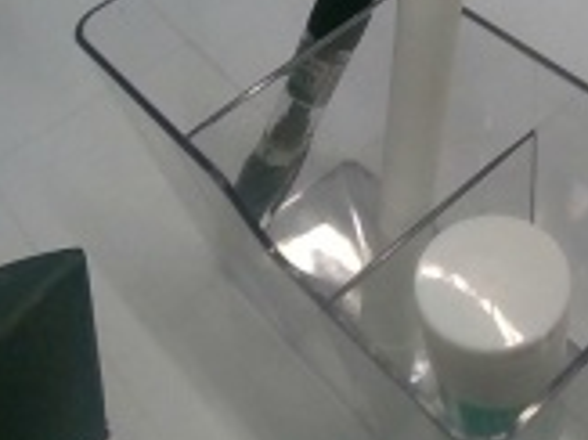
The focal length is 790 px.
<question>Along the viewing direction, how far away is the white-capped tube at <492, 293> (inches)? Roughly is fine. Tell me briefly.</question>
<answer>In camera coordinates, the white-capped tube at <492, 293> has a depth of 5 inches.</answer>
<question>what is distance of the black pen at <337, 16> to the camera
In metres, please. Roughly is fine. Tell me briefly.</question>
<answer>In camera coordinates, the black pen at <337, 16> has a depth of 0.18 metres.</answer>
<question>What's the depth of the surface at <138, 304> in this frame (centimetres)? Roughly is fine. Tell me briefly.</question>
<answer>The distance between the lens and the surface at <138, 304> is 26 centimetres.</answer>
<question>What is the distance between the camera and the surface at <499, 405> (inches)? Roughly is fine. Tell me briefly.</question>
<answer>From the lens, the surface at <499, 405> is about 5 inches away.</answer>
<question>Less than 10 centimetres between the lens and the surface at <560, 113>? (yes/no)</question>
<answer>no</answer>
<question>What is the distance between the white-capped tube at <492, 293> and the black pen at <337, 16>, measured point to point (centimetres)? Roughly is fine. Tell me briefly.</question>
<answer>distance from the white-capped tube at <492, 293> to the black pen at <337, 16> is roughly 8 centimetres</answer>
